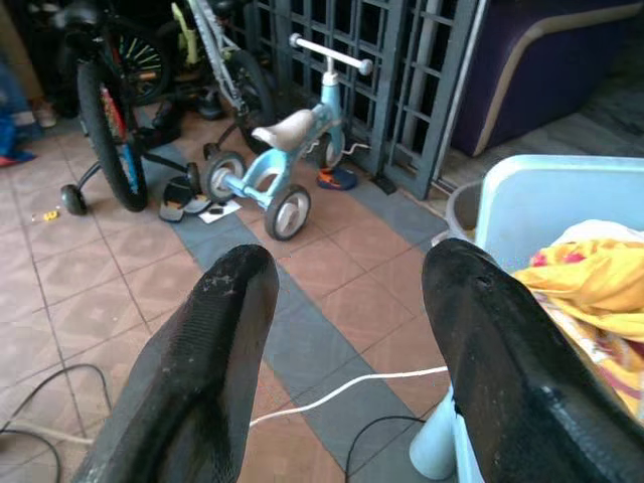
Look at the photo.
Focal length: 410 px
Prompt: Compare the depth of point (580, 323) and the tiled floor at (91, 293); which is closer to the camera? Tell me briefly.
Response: Point (580, 323) is closer.

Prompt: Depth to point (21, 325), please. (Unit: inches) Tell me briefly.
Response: Roughly 39.6 inches.

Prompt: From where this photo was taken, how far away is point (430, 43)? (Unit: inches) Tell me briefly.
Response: Somewhere near 45.3 inches.

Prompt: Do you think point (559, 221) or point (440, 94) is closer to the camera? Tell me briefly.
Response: Point (559, 221), it seems.

